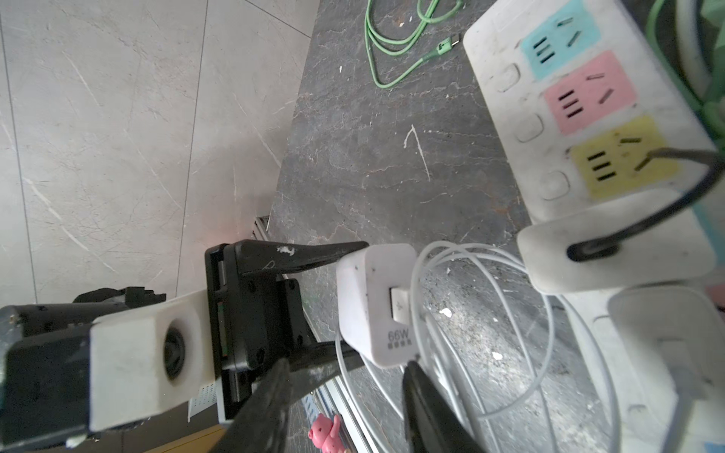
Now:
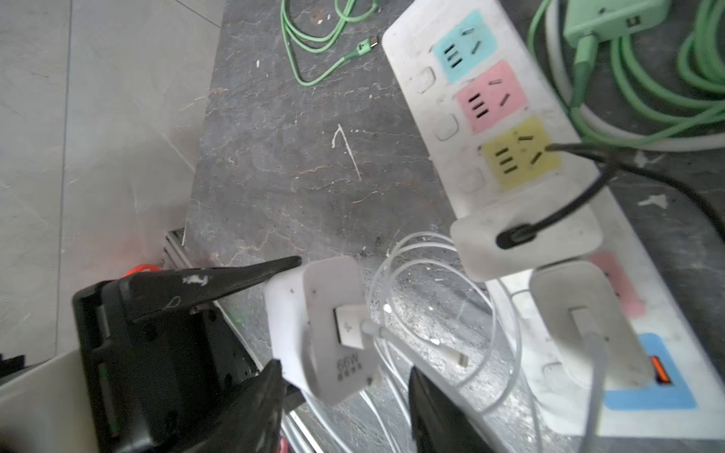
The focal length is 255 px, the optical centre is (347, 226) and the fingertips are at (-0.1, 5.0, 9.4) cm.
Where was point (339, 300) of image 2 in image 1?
[394, 282]
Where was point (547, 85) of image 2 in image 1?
[668, 77]
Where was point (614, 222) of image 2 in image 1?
out of view
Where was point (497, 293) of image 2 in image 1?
[573, 314]
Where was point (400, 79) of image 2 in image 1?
[480, 77]
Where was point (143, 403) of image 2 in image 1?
[244, 337]
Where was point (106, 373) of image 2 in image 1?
[222, 310]
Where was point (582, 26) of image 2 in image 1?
out of view
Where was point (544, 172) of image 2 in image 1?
[653, 181]
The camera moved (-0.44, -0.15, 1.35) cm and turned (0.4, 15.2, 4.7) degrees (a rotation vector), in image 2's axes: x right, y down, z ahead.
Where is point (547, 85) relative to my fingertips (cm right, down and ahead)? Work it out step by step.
Same point in image 1: (668, 77)
Lens distortion: small
Without the rotation = (668, 77) rotated by (-0.4, -15.2, -4.7) degrees = (525, 95)
Shift in x = 525 - 547 = -22 px
Pixels from centre = 525 - 347 = 178 px
Depth = (focal length * move right - pixels from centre * move ahead) / shift = (255 * (-0.44) - 178 * 1.35) / (-22) = (-112.2 - 240.3) / (-22) = -352.5 / (-22) = 16.0 cm
Right of the camera: about 12.6 cm
Down from the camera: about -8.3 cm
Offset = (right, down, depth) - fingertips = (12.6, -8.3, 16.0) - (-0.1, 5.0, 9.4) = (12.7, -13.3, 6.6) cm
Would the fingertips close on that exact spot? no
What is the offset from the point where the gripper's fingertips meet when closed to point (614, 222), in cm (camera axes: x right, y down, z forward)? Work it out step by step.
Same point in image 1: out of view, so can't triangulate
Depth by eye: about 13.6 cm
Right of the camera = (x - centre x) * depth / focal length = (614 - 347) * 13.6 / 255 = 14.2 cm
Down from the camera = (y - centre y) * depth / focal length = (222 - 226) * 13.6 / 255 = -0.2 cm
Offset = (right, down, depth) - fingertips = (14.2, -0.2, 13.6) - (-0.1, 5.0, 9.4) = (14.3, -5.2, 4.2) cm
Would the fingertips close on that exact spot? no
